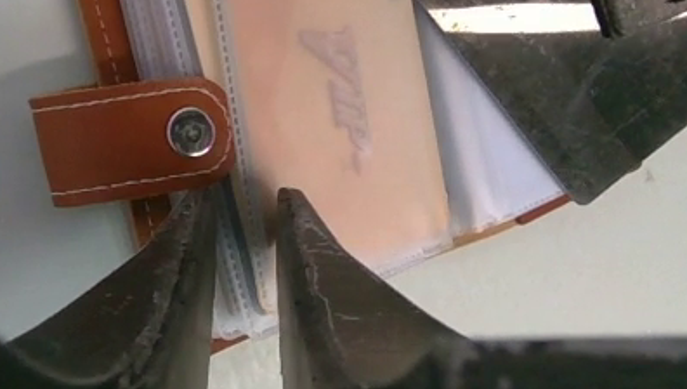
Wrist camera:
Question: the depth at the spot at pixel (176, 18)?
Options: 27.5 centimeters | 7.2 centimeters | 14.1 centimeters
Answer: 14.1 centimeters

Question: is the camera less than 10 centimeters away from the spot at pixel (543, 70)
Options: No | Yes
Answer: No

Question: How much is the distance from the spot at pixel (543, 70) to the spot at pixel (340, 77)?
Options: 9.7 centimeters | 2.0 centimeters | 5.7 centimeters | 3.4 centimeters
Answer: 5.7 centimeters

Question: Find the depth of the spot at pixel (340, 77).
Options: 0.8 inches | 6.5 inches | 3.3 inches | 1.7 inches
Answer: 6.5 inches

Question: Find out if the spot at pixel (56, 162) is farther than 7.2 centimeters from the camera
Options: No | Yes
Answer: Yes

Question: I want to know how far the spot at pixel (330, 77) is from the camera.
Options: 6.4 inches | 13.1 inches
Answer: 6.4 inches

